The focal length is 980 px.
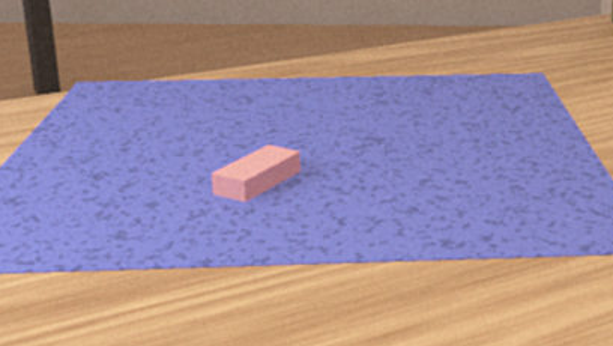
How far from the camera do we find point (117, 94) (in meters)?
0.76

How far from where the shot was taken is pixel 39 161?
2.067 ft

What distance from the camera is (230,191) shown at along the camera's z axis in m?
0.56

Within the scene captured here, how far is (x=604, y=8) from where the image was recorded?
8.817 feet

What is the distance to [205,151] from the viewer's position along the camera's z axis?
2.084 ft

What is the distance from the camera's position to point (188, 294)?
1.524ft

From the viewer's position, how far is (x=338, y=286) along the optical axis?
0.46 metres

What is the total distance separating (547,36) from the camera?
880 mm
